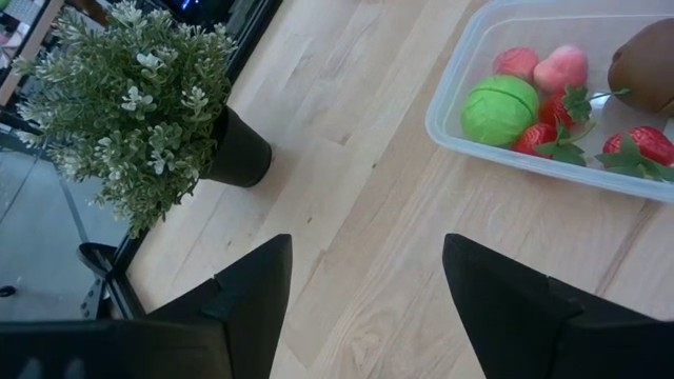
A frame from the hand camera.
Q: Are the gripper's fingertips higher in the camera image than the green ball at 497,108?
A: No.
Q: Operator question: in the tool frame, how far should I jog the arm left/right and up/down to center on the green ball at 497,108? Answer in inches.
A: To line the gripper up with the green ball at 497,108 in its own frame, it should move 3.8 in to the right and 1.2 in up.
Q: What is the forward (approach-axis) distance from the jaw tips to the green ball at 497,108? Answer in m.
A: In the pointing direction, the distance still to close between the jaws and the green ball at 497,108 is 0.140 m.
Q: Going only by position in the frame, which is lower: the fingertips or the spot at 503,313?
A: In the frame, the spot at 503,313 appears lower than the fingertips.
